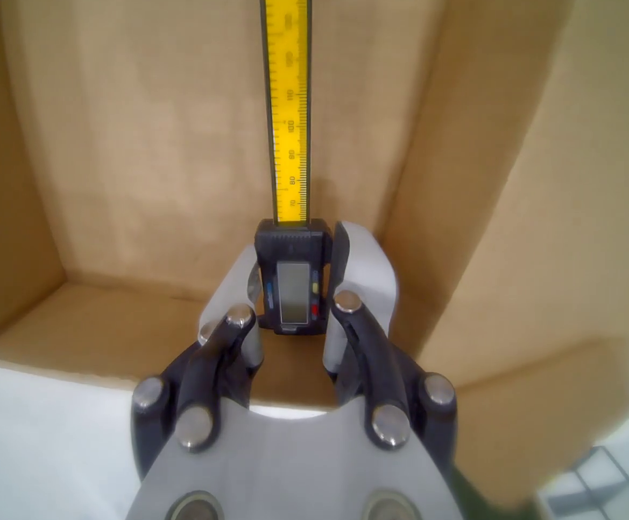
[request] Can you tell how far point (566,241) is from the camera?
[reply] The depth is 9.1 cm.
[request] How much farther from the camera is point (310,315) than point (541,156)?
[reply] 5.9 cm behind.
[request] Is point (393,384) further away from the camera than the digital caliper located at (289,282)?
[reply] No.
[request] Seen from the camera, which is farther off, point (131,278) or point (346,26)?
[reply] Point (131,278).
